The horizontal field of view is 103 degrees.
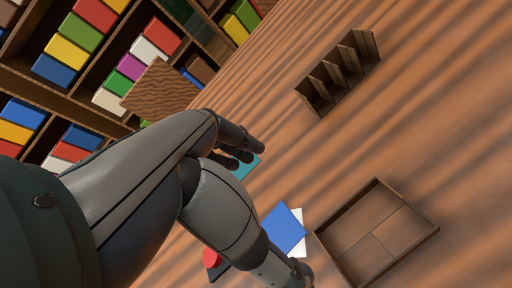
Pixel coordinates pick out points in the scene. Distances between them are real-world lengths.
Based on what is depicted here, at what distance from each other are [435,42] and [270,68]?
1.329 ft

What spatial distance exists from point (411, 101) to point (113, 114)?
2645 millimetres

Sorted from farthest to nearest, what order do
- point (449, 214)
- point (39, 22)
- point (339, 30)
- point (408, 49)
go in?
point (39, 22) → point (339, 30) → point (408, 49) → point (449, 214)

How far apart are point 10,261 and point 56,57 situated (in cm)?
254.9

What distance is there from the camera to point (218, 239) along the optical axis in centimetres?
8.4

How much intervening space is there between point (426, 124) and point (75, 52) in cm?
250.1

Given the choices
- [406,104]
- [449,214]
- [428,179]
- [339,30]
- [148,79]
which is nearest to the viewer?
[449,214]

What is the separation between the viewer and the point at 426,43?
37.5 cm

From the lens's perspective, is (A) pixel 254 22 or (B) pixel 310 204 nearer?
(B) pixel 310 204

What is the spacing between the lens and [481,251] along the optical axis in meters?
0.227

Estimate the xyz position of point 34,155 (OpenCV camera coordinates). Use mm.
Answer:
(-2579, 134, 2402)

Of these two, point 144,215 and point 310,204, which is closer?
point 144,215

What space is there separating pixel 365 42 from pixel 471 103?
20.2cm

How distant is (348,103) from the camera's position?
0.419 m

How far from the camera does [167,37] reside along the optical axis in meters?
2.020

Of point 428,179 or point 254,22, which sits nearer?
point 428,179

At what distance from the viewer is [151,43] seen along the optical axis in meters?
2.007

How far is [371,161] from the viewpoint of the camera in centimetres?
34.1

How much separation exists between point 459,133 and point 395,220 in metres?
0.150

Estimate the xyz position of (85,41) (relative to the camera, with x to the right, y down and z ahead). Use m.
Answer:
(-1.487, -0.894, 1.799)

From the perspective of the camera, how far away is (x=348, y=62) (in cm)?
42.8

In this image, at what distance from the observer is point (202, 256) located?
0.474 metres

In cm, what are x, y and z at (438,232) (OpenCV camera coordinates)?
(22.5, 10.9, 25.4)
